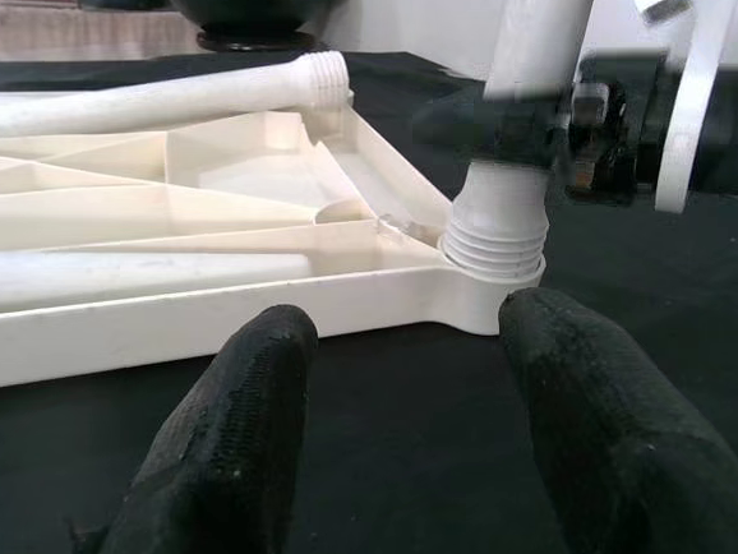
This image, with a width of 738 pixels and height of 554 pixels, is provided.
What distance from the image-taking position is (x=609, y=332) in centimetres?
7.5

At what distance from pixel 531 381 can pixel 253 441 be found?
0.04m

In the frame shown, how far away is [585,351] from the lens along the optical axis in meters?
0.07

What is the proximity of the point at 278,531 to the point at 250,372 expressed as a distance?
2.1 cm

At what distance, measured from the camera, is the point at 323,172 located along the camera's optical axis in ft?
1.32

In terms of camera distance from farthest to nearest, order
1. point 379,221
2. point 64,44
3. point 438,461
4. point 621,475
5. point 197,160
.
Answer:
point 64,44 → point 197,160 → point 379,221 → point 438,461 → point 621,475

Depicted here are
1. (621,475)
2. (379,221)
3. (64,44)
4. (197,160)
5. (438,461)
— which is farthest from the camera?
(64,44)

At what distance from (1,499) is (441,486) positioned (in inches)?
6.14

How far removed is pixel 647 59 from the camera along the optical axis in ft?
0.65

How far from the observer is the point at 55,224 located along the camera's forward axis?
0.29 metres

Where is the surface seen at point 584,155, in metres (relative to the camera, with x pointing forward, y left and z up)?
(0.214, -0.087, 0.050)

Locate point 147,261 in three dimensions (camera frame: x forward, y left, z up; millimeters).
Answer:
(247, 103, 7)

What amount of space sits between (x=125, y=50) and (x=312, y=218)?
108.5 cm

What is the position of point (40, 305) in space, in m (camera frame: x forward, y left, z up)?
(0.233, 0.144, -0.012)

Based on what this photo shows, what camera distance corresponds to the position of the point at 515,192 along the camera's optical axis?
9.61 inches

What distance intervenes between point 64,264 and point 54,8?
1091mm

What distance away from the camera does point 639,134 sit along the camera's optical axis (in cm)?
19.8

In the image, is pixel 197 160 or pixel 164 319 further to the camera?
pixel 197 160

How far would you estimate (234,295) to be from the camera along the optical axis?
23.3 cm

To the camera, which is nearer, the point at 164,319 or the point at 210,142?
the point at 164,319

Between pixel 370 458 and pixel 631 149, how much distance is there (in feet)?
0.52

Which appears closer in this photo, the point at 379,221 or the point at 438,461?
the point at 438,461

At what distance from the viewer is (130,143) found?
0.40m
